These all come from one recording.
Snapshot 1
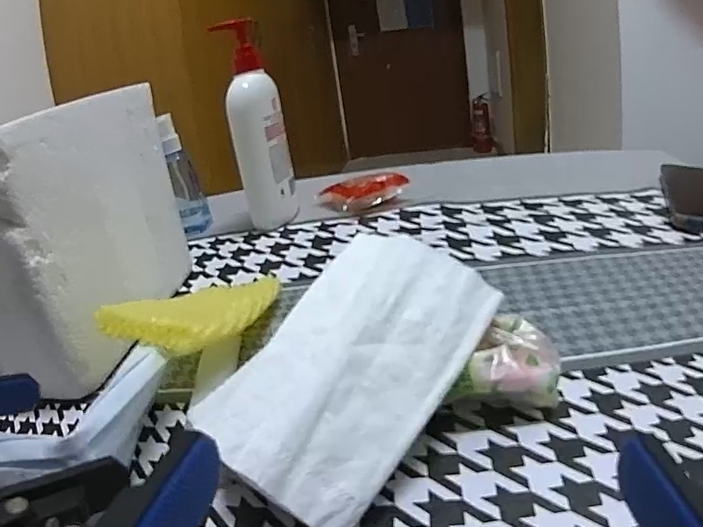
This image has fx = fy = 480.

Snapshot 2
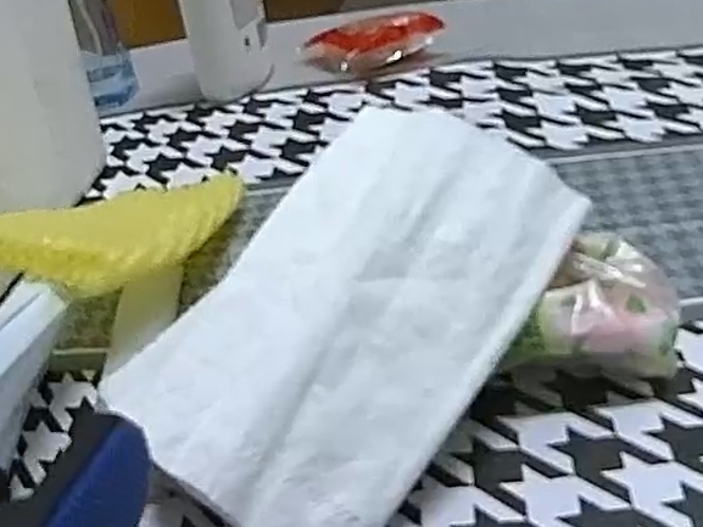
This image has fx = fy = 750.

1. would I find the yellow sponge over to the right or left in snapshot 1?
Left
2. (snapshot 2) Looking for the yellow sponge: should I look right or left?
Left
